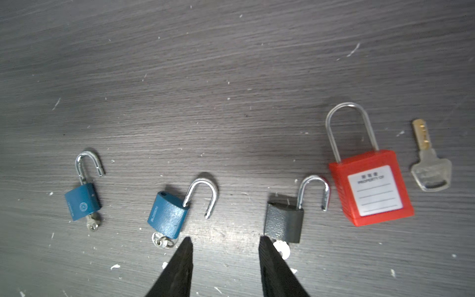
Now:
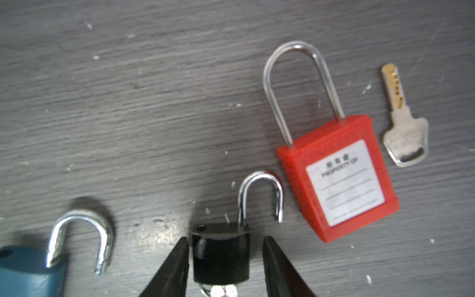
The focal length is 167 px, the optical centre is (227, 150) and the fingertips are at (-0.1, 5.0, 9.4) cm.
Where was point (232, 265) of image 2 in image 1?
[290, 229]
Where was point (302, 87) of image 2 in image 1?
[351, 127]
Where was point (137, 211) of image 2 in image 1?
[233, 186]
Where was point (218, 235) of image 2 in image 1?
[283, 209]
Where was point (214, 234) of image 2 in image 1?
[281, 207]
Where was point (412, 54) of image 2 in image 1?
[439, 114]
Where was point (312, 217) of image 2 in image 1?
[348, 209]
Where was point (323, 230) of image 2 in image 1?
[355, 218]
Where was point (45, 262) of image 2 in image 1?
[183, 203]
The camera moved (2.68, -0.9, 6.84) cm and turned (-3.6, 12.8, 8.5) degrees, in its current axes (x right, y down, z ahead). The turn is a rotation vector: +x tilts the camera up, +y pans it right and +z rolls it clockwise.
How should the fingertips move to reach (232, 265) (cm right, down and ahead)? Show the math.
Same point in image 1: (290, 229)
Lens distortion: small
With the camera's turn undone = (290, 229) rotated by (3.6, -12.8, -8.5) degrees = (258, 206)
Shift in y = 206 - 265 = -59 px
Pixels from centre = 206 - 150 = 56 px
Depth = (focal length * move down - pixels from centre * move ahead) / shift = (167 * (-0.9) - 56 * 6.84) / (-59) = (-150.3 - 383.04) / (-59) = -533.34 / (-59) = 9.0 cm
Right of the camera ~ 0.3 cm
Down from the camera ~ 5.8 cm
Offset = (right, down, depth) - fingertips = (0.3, 5.8, 9.0) - (-0.1, 5.0, 9.4) = (0.4, 0.8, -0.4) cm
Would closing now pinch that exact spot? yes
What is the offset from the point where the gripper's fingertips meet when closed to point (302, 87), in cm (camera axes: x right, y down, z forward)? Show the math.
Same point in image 1: (351, 127)
Lens distortion: small, but non-square pixels can throw off triangulation
Depth ~ 8.9 cm
Right of the camera ~ 4.0 cm
Down from the camera ~ -3.1 cm
Offset = (right, down, depth) - fingertips = (4.0, -3.1, 8.9) - (-0.1, 5.0, 9.4) = (4.1, -8.1, -0.5) cm
Would closing now pinch that exact spot? no
